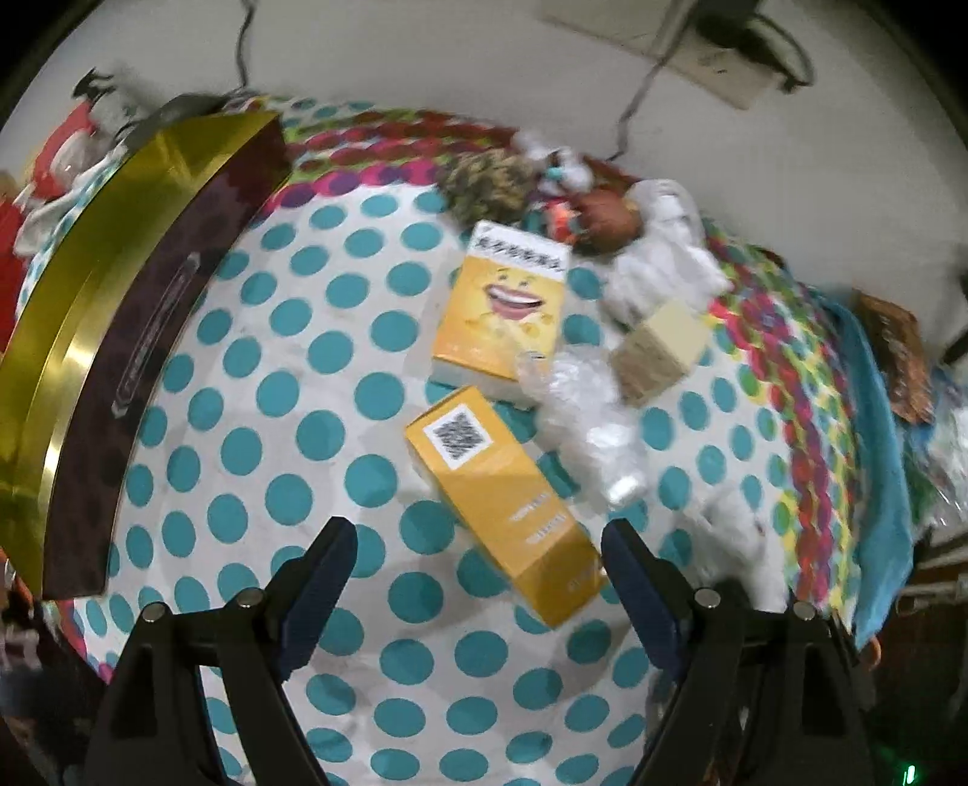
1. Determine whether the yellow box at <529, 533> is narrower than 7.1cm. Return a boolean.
true
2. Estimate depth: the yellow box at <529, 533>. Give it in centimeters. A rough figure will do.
In camera coordinates, the yellow box at <529, 533> has a depth of 11cm.
